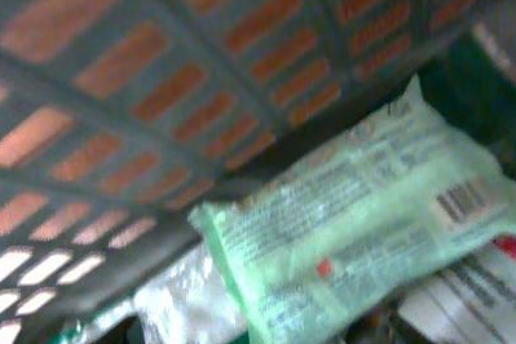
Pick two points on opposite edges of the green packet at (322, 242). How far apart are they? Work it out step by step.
True size ≈ 12.0 cm
Endpoints: (229, 291), (490, 154)
Apparent size = √((490 − 229)² + (291 − 154)²) = 295 px
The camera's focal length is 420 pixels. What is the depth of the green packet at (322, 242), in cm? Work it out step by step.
Depth = focal length × true size / apparent size = 420 × 12.0 / 295 = 17.1 cm
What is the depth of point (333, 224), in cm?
16.7
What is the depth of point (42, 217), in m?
0.162
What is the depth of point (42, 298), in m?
0.218
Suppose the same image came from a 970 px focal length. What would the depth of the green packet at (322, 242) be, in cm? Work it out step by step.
Depth = focal length × true size / apparent size = 970 × 12.0 / 295 = 39.5 cm
